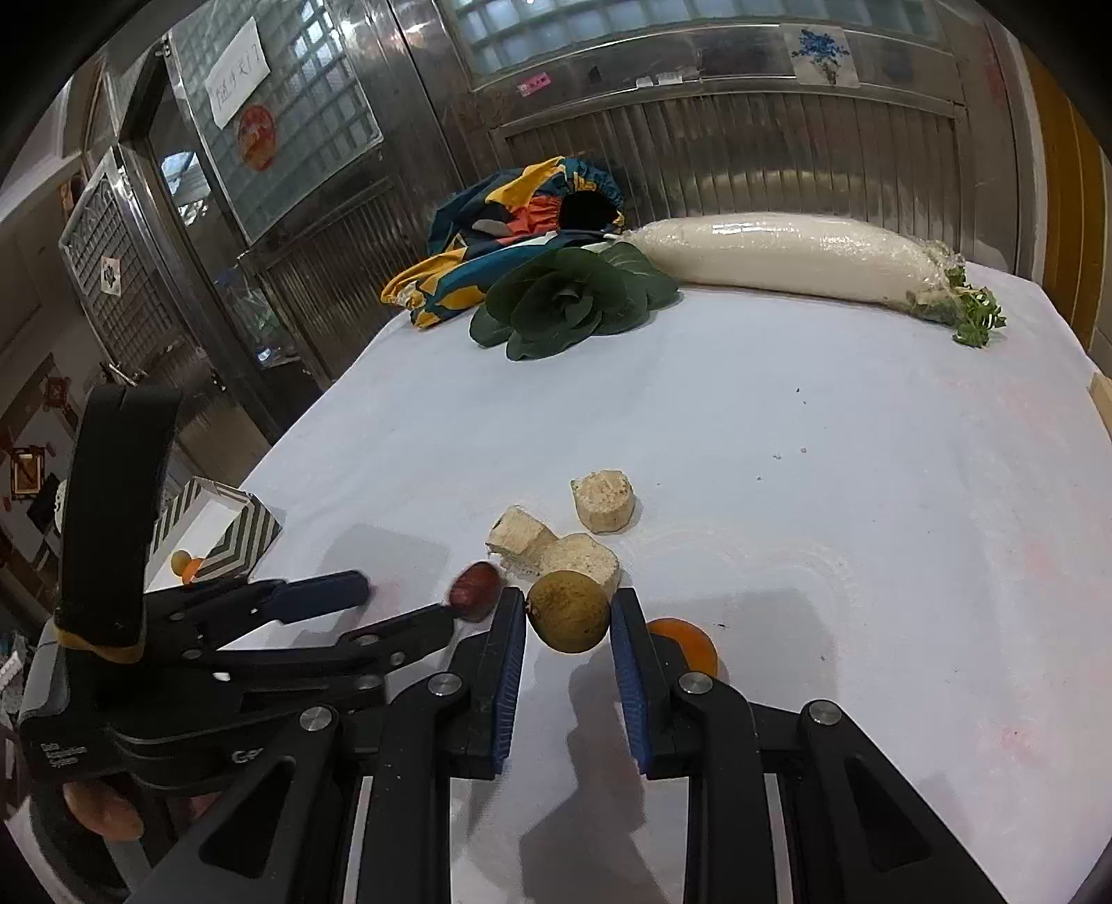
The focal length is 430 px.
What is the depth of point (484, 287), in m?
0.453
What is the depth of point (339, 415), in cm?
38.8
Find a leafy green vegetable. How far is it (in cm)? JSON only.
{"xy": [565, 296], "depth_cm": 33.0}
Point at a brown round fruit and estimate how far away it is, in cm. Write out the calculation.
Position in the image: (565, 603)
Opposite edges: (568, 571), (568, 652)
Span in pixels = 652 − 571 = 81 px
Actual span ≈ 2.3 cm
Depth = focal length × actual span / span in pixels = 430 × 2.3 / 81 = 12.2 cm
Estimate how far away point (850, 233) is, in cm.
22.5
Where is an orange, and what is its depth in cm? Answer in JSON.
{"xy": [700, 654], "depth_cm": 11.9}
